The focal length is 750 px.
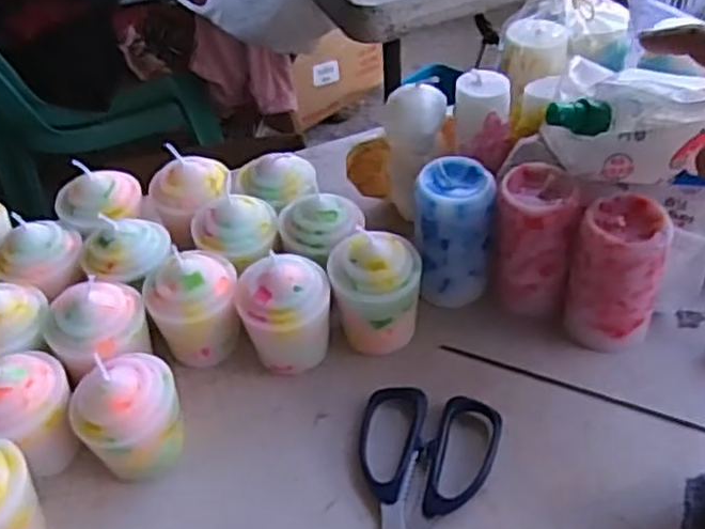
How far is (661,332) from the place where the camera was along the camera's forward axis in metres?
0.490

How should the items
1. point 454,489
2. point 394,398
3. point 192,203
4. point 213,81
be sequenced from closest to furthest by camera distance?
point 454,489
point 394,398
point 192,203
point 213,81

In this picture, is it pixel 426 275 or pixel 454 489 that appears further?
pixel 426 275

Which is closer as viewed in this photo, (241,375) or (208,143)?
(241,375)

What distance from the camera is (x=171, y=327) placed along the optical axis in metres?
0.456

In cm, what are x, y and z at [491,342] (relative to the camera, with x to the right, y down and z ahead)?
(9.3, 5.2, 50.0)

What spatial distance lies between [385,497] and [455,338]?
128mm

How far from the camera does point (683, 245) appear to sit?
1.512ft

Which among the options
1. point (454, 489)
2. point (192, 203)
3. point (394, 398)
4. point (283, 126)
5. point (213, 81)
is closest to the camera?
point (454, 489)

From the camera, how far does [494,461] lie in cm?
43.1

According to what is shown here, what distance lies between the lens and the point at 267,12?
0.979m

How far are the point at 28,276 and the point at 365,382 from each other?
225 millimetres

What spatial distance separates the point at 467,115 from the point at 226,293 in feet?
0.682

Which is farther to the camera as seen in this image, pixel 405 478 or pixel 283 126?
pixel 283 126

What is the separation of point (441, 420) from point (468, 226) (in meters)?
0.120

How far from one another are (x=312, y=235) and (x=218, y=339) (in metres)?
0.090

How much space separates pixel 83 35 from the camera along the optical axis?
1184 millimetres

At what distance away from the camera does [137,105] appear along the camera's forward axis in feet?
4.222

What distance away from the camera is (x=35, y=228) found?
0.491m

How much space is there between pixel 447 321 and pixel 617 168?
151 mm

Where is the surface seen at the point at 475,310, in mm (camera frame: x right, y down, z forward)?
(86, 32, 521)

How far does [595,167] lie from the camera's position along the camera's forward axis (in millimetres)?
444

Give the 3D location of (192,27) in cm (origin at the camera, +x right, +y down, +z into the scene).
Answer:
(-26.8, -39.8, 124.9)
